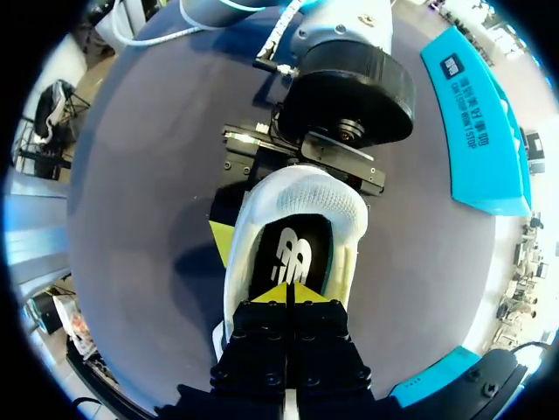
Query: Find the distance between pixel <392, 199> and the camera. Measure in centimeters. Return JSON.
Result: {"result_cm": 19.8}
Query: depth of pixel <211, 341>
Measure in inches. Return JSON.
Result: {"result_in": 6.5}
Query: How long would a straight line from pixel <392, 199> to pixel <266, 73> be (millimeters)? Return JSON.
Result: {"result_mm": 214}
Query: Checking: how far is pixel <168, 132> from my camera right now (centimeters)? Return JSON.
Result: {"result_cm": 15.4}
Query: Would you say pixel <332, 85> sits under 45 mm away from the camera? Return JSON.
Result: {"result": false}
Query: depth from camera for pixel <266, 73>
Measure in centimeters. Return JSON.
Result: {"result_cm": 17.1}
